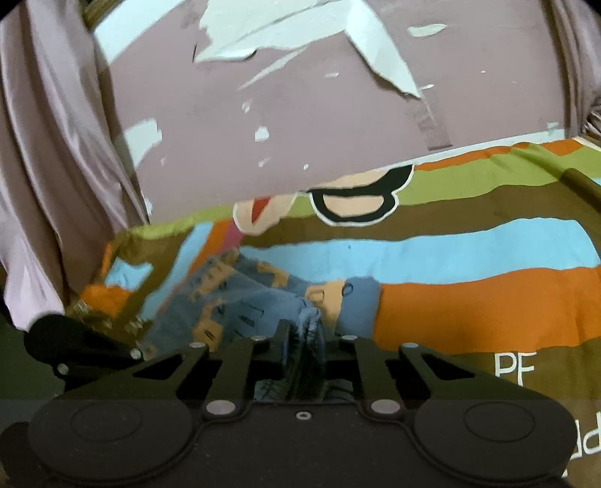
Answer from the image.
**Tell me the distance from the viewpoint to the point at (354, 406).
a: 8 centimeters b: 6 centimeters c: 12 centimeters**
b

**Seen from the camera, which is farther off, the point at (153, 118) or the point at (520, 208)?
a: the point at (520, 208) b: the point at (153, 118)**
b

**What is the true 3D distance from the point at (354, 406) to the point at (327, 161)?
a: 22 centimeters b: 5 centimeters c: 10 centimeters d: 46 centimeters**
d

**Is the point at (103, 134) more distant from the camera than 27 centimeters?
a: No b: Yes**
b

